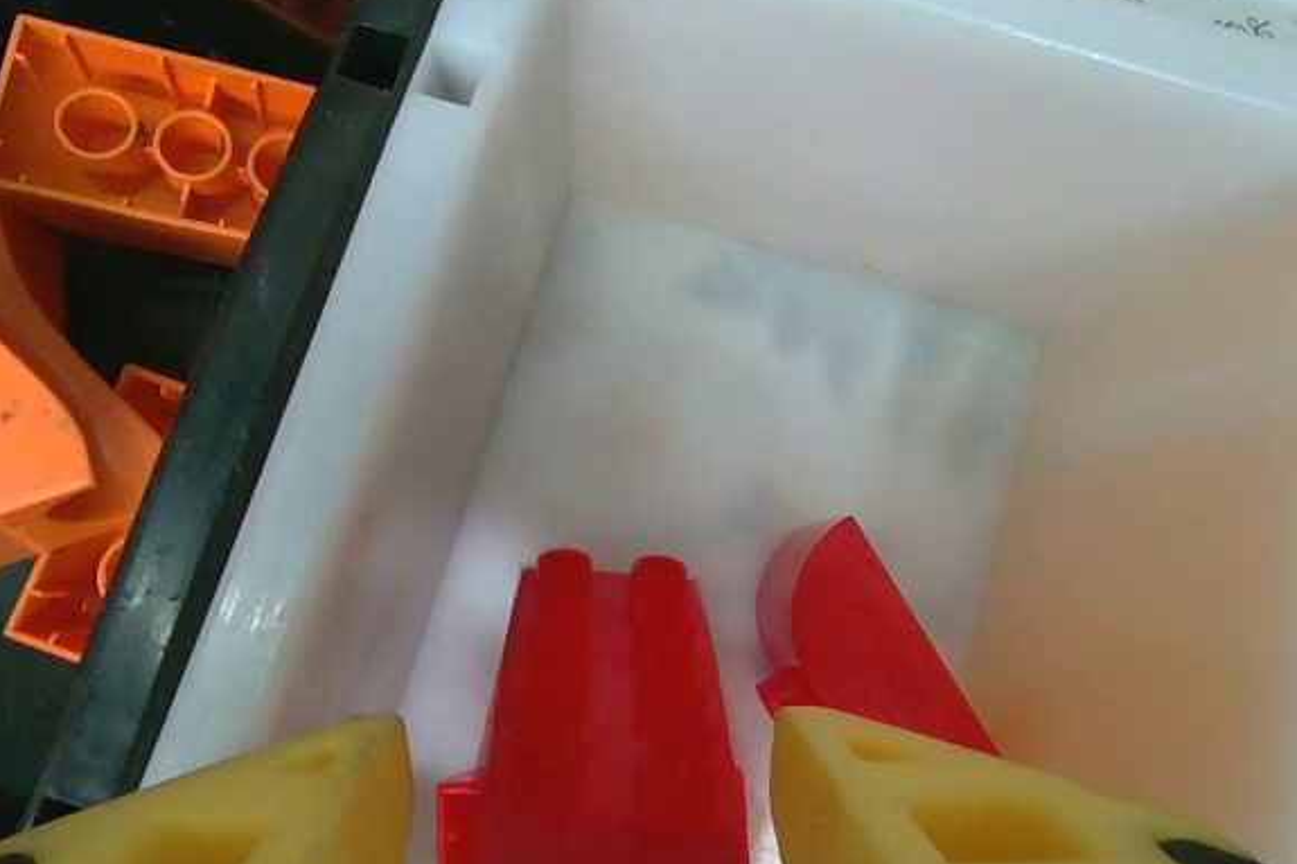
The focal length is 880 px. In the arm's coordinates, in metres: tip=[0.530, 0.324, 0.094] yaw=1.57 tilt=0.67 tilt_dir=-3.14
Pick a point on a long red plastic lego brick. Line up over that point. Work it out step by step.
Long red plastic lego brick: pixel (610, 666)
Where the gripper would land: (592, 740)
Gap right in the picture ≈ 0.002 m
Gap up in the picture ≈ 0.008 m
Picture right, in the arm's axes = (cos(yaw), sin(yaw)) = (cos(1.57), sin(1.57)) = (0.001, 1.000)
Picture up, in the arm's axes = (-sin(yaw), cos(yaw)) = (-1.000, 0.001)
Move = gap right × picture right + gap up × picture up = 0.002 × (0.001, 1.000) + 0.008 × (-1.000, 0.001) = (-0.008, 0.002) m
Goal = tip + move = (0.530, 0.324) + (-0.008, 0.002) = (0.522, 0.326) m
Length of the move = √((-0.008)² + 0.002²) = 0.008 m
Lined up before the move (within 0.02 m)? 0.008 < 0.02, so yes
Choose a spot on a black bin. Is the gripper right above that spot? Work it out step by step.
Black bin: pixel (303, 325)
Where the gripper would land: (592, 740)
Gap right in the picture ≈ -0.031 m
Gap up in the picture ≈ 0.045 m
Picture right, in the arm's axes = (cos(yaw), sin(yaw)) = (cos(1.57), sin(1.57)) = (0.001, 1.000)
Picture up, in the arm's axes = (-sin(yaw), cos(yaw)) = (-1.000, 0.001)
Move = gap right × picture right + gap up × picture up = -0.031 × (0.001, 1.000) + 0.045 × (-1.000, 0.001) = (-0.045, -0.031) m
Goal = tip + move = (0.530, 0.324) + (-0.045, -0.031) = (0.485, 0.293) m
Length of the move = √((-0.045)² + (-0.031)²) = 0.055 m
Lined up (within 0.02 m)? 0.055 ≥ 0.02, so no
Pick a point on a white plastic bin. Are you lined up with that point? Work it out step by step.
White plastic bin: pixel (804, 150)
Where the gripper would land: (592, 740)
Gap right in the picture ≈ 0.036 m
Gap up in the picture ≈ 0.088 m
Picture right, in the arm's axes = (cos(yaw), sin(yaw)) = (cos(1.57), sin(1.57)) = (0.001, 1.000)
Picture up, in the arm's axes = (-sin(yaw), cos(yaw)) = (-1.000, 0.001)
Move = gap right × picture right + gap up × picture up = 0.036 × (0.001, 1.000) + 0.088 × (-1.000, 0.001) = (-0.088, 0.036) m
Goal = tip + move = (0.530, 0.324) + (-0.088, 0.036) = (0.442, 0.360) m
Length of the move = √((-0.088)² + 0.036²) = 0.095 m
Lined up (within 0.02 m)? 0.095 ≥ 0.02, so no
